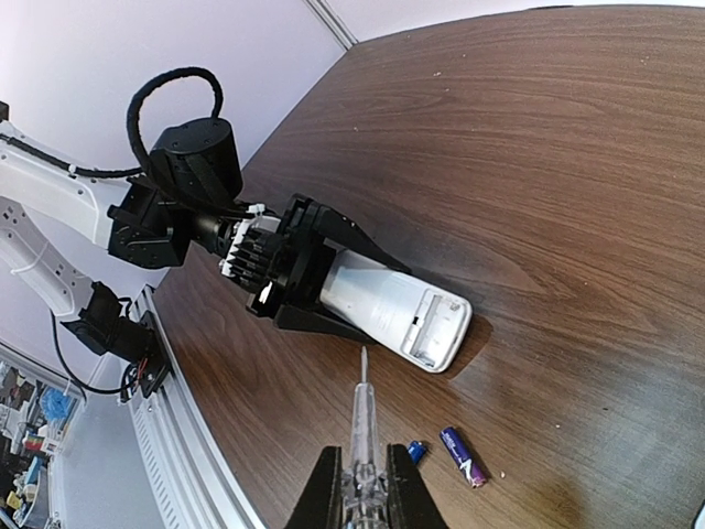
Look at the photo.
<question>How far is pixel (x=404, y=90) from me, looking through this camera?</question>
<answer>49.1 centimeters</answer>
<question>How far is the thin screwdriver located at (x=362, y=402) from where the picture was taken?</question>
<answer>10.8 centimeters</answer>
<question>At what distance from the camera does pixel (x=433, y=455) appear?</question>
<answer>21.5 centimeters</answer>
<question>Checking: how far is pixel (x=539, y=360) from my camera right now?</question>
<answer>20.9 centimeters</answer>
